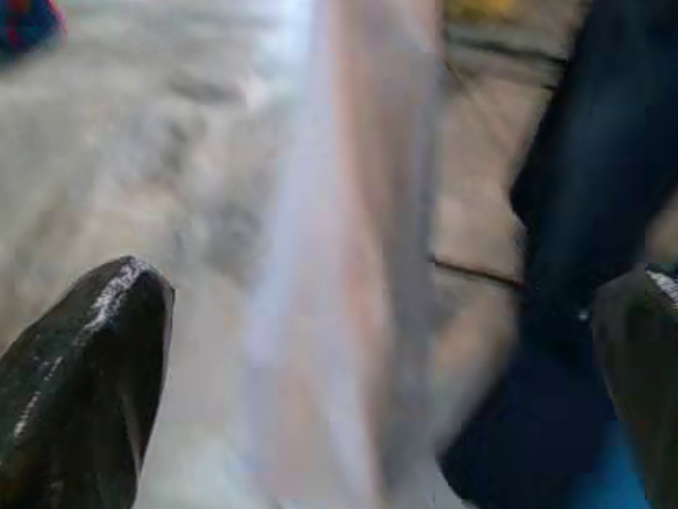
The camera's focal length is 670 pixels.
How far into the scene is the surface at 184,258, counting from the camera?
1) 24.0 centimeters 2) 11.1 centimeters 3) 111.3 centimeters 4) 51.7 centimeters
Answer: 3) 111.3 centimeters
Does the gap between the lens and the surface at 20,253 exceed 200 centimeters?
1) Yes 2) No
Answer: 2) No
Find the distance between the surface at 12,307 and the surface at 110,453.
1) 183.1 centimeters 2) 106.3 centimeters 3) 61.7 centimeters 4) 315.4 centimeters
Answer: 2) 106.3 centimeters
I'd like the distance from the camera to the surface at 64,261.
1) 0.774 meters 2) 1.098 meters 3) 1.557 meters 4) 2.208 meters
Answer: 2) 1.098 meters
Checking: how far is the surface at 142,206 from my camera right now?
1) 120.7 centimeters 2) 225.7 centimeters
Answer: 1) 120.7 centimeters
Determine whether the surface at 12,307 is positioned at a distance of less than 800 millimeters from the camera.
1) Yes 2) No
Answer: 2) No
